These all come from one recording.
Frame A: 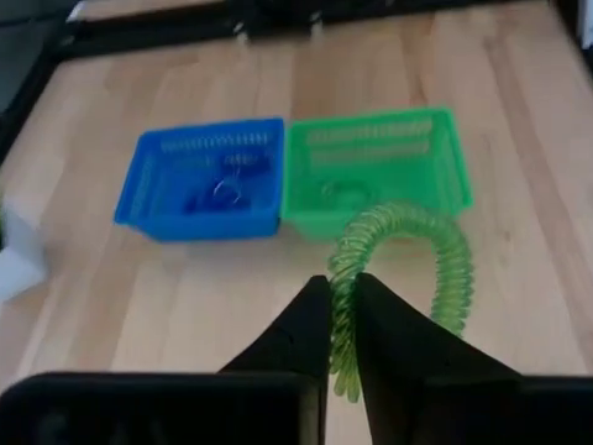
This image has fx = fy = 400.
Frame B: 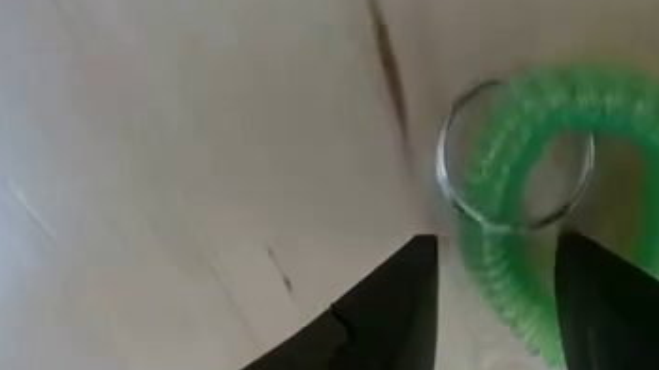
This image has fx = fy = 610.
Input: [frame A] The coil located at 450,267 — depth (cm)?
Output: About 10.5 cm.
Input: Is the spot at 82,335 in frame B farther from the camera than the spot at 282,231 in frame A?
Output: No.
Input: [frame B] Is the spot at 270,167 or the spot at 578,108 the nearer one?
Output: The spot at 578,108.
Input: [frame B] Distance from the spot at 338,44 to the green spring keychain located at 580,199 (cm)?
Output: About 4.7 cm.
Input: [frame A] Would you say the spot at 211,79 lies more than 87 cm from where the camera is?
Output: No.
